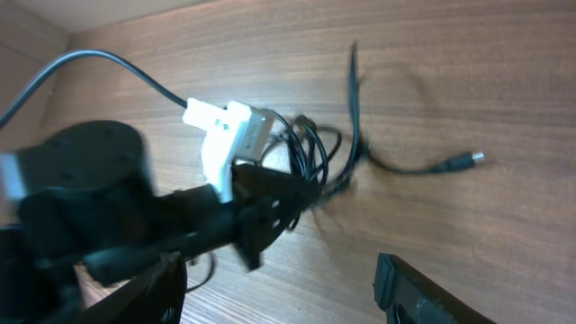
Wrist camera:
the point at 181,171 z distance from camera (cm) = 51.0
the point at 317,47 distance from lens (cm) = 43.6
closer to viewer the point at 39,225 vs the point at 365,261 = point at 39,225
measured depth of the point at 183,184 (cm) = 50.1
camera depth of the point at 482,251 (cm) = 29.0
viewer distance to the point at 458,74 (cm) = 33.7
